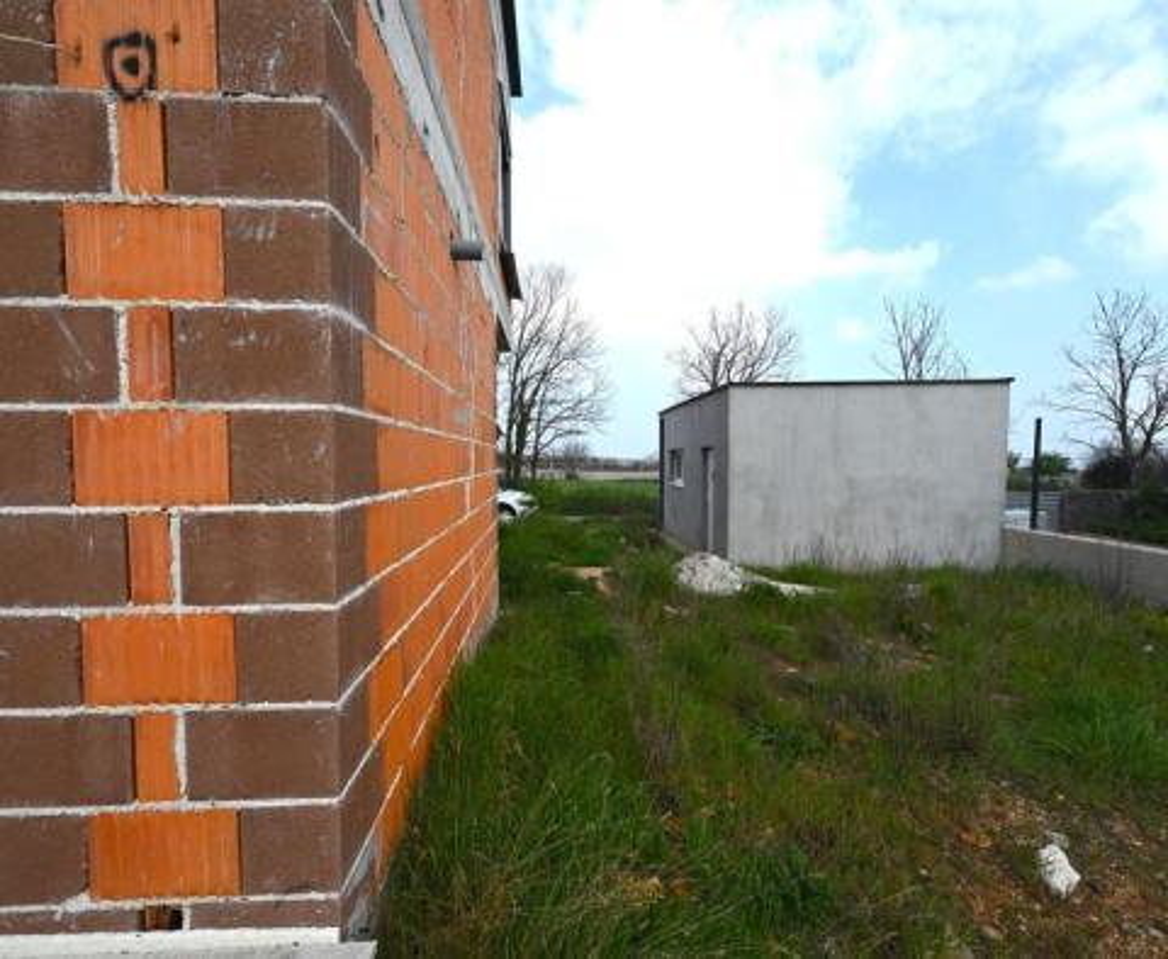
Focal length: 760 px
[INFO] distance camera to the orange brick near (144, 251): 6 feet
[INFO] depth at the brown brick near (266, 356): 6 feet
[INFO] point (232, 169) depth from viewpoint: 6 feet
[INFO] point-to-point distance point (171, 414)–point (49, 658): 2 feet
